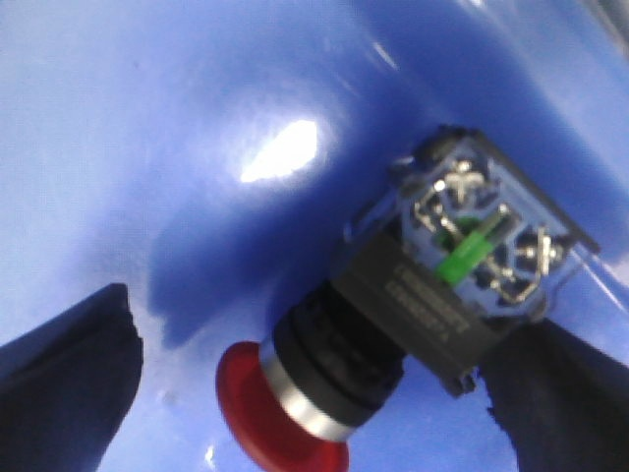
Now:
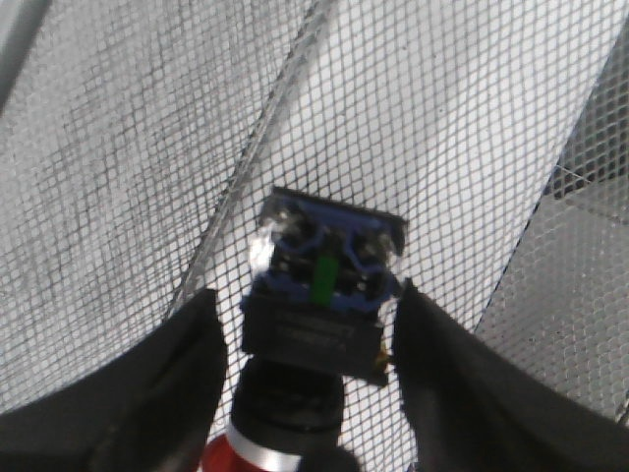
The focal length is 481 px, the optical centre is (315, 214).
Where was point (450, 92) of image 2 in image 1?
out of view
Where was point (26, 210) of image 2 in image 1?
out of view
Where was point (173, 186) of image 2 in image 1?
out of view
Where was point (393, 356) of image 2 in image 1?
on the gripper
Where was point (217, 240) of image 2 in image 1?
out of view
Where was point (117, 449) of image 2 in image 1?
on the gripper
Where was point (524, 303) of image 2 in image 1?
out of view
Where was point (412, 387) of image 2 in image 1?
on the gripper
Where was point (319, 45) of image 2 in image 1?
out of view
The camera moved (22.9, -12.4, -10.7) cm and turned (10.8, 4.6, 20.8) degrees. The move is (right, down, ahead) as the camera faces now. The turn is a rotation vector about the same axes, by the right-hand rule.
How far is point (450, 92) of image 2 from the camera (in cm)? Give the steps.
Same point in image 1: out of view, so can't triangulate
Estimated depth ≈ 22.8 cm
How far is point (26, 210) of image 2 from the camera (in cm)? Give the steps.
Same point in image 1: out of view, so can't triangulate
Estimated depth ≈ 21.8 cm
